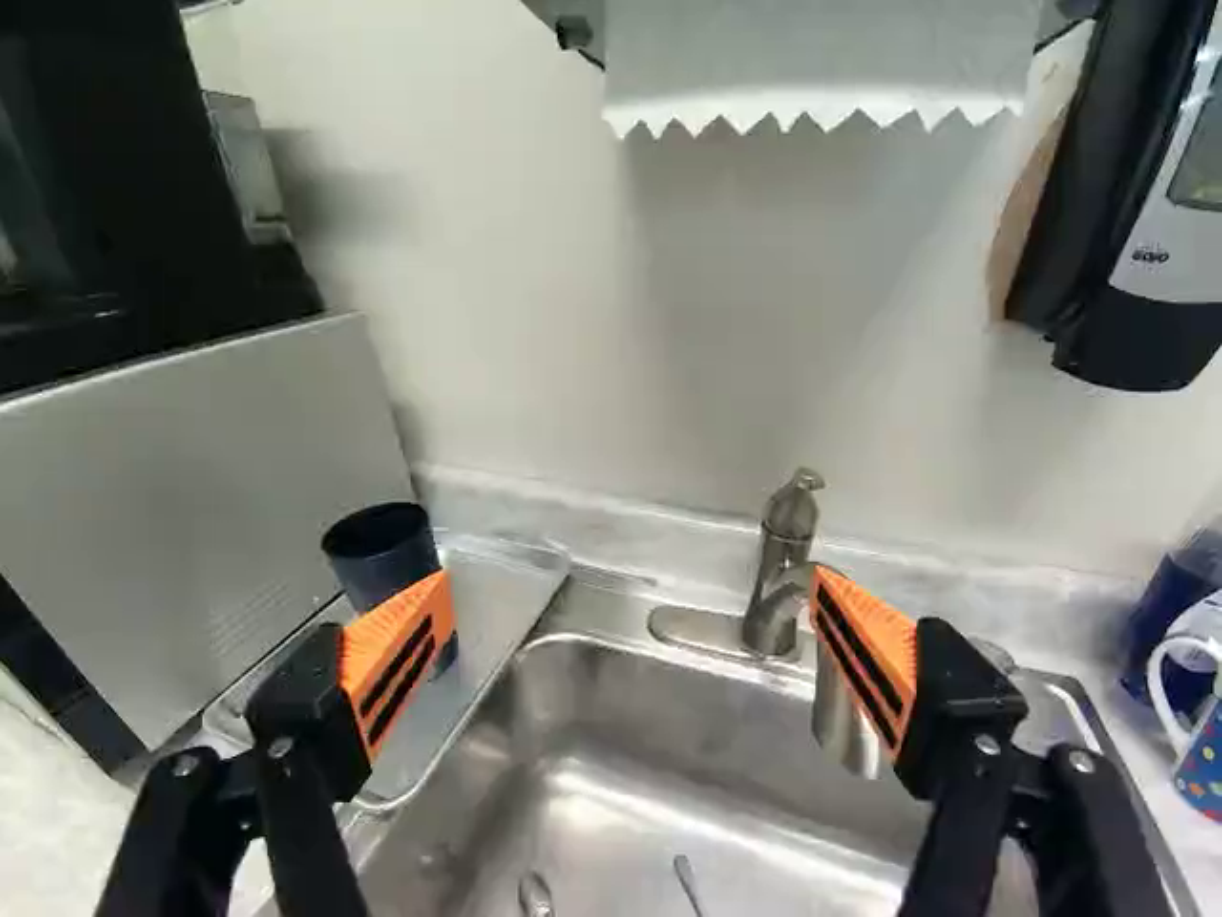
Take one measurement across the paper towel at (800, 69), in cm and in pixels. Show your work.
Actual size ≈ 19.7 cm
Opposite edges: (606, 69), (1028, 69)
Size in pixels = 1028 - 606 = 422 px
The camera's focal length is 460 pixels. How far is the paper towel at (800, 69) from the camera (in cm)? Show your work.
Depth = focal length × actual size / size in pixels = 460 × 19.7 / 422 = 21.5 cm
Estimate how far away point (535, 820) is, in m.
0.53
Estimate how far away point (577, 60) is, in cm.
38.7
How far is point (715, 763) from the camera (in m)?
0.52
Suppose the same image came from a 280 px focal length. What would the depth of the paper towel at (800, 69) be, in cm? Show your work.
Depth = focal length × actual size / size in pixels = 280 × 19.7 / 422 = 13.1 cm
